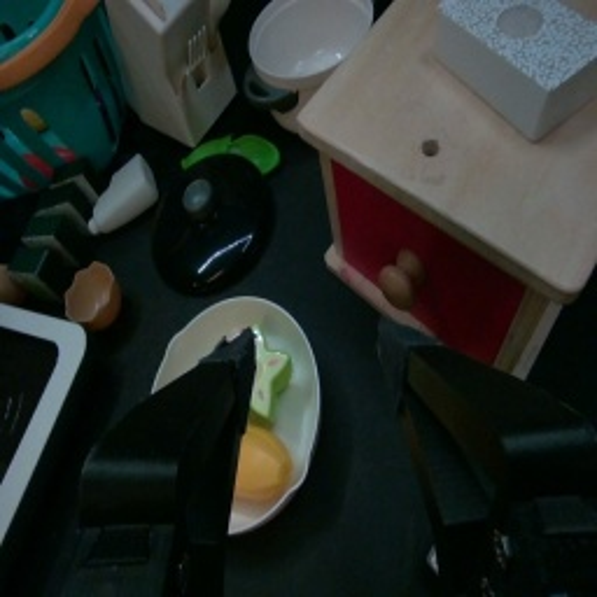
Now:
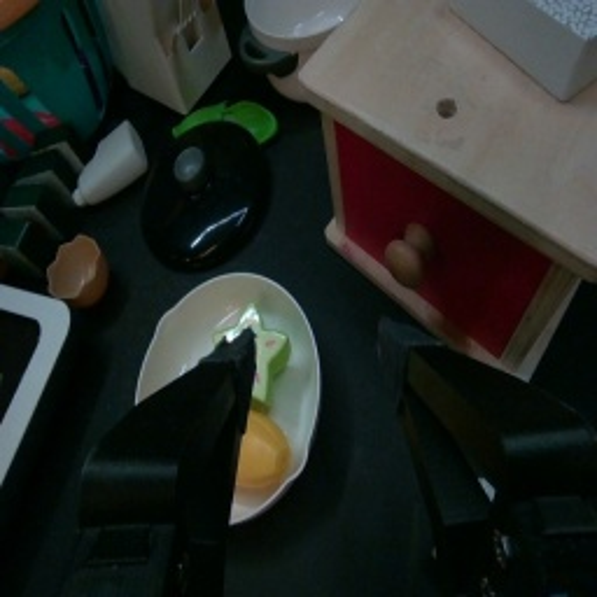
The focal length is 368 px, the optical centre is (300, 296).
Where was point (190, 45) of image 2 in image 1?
[198, 83]
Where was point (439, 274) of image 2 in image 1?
[430, 296]
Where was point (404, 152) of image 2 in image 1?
[393, 188]
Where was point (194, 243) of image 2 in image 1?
[201, 269]
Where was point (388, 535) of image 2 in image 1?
[384, 543]
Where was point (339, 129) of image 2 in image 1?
[335, 165]
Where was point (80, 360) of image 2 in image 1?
[94, 380]
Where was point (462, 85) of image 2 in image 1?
[445, 126]
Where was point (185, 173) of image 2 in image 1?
[193, 203]
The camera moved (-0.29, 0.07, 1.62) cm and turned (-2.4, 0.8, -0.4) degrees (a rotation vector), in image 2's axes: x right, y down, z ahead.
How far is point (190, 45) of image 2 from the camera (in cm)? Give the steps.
Same point in image 1: (198, 83)
Lens distortion: small, but non-square pixels can throw off triangulation
Depth by eye ≈ 35.7 cm
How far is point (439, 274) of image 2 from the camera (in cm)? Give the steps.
Same point in image 1: (430, 296)
Lens distortion: small
Corrected for the turn = (430, 296) rotated by (2.4, -0.8, 0.4) degrees = (424, 281)
Parallax in x = 424 − 439 = -15 px
Pixels from centre = 424 − 300 = 124 px
Depth = (focal length × move right − pixels from centre × move ahead) / parallax = (368 × (-0.29) − 124 × 1.62) / (-15) = (-106.72 − 200.88) / (-15) = -307.6 / (-15) = 20.5 cm
